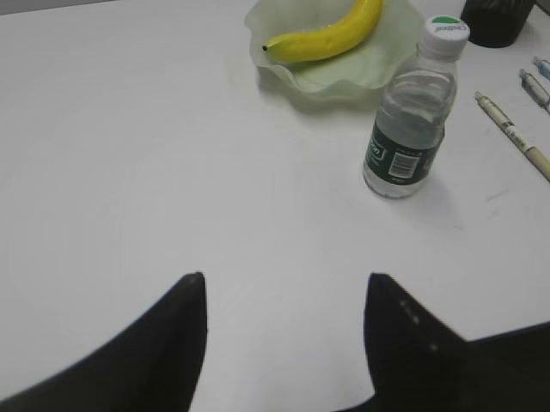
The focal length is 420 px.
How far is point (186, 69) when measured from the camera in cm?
53.0

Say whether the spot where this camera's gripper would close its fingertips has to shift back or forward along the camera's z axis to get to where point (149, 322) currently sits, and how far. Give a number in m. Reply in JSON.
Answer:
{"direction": "back", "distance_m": 0.031}

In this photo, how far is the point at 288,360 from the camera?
0.325 m

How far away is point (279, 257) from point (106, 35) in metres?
0.407

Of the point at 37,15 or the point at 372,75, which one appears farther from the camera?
the point at 37,15

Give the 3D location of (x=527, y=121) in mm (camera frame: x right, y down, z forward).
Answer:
(281, -77, 475)

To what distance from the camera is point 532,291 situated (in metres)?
0.358

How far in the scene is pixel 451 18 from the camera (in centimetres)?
29.9

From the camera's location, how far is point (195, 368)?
108 millimetres

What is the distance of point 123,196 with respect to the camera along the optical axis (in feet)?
1.366

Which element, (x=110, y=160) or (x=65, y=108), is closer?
(x=110, y=160)

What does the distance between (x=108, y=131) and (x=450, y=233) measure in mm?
369

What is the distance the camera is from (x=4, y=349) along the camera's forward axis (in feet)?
1.089

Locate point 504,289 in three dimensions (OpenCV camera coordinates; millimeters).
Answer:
(192, 83, 359)

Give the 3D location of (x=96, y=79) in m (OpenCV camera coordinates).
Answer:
(-0.218, -0.136, 0.521)

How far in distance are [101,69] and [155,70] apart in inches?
2.69

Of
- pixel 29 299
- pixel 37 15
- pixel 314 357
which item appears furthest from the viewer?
pixel 37 15

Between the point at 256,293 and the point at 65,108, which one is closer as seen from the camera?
the point at 256,293

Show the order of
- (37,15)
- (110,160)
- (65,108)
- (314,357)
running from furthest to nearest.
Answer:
1. (37,15)
2. (65,108)
3. (110,160)
4. (314,357)

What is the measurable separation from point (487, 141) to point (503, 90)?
0.091 metres

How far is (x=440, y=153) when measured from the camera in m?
0.448

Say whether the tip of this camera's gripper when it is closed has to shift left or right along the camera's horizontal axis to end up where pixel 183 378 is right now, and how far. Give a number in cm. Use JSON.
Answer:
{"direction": "left", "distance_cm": 2.3}

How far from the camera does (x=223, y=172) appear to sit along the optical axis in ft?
1.423

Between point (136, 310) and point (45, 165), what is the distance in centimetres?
19.7

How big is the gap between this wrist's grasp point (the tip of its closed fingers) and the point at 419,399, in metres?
0.049

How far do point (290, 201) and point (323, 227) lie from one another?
4.2cm

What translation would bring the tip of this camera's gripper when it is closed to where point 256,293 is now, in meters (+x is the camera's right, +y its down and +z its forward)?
(-0.018, 0.056, 0.236)
